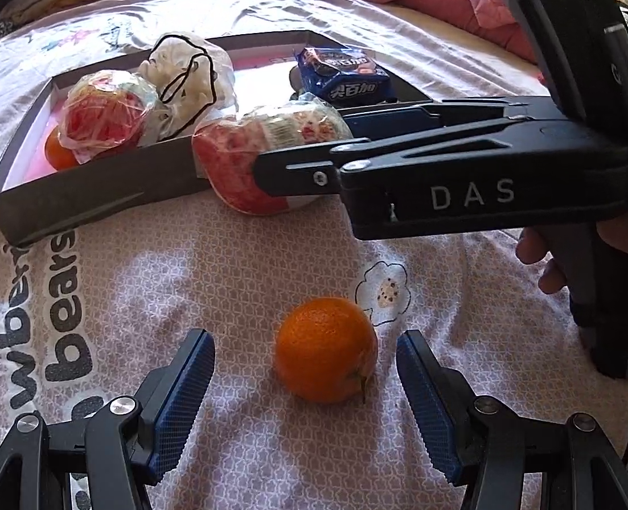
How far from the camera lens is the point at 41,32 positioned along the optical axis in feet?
1.562

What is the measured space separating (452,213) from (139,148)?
15.5 cm

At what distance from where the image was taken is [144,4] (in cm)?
56.2

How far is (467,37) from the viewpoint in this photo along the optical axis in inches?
23.53

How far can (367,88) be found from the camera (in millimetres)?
223

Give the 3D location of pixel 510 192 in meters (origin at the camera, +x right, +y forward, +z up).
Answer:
(0.046, 0.072, 0.014)

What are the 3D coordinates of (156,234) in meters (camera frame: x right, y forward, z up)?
(-0.078, 0.163, 0.010)

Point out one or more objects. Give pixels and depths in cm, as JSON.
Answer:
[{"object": "orange", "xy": [326, 349], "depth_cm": 11.2}, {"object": "bedspread", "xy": [224, 270], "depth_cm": 15.3}]

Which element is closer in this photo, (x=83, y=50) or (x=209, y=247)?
(x=209, y=247)

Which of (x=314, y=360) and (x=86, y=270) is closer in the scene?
(x=314, y=360)

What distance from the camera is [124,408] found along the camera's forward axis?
0.071 meters

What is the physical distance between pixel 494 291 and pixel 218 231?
0.141 metres

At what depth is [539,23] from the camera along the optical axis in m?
0.068

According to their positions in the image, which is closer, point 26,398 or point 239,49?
point 26,398

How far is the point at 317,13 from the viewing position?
0.510m

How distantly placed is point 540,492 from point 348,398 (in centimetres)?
9.2

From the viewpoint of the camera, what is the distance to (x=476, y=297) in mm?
158

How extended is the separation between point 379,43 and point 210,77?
340mm
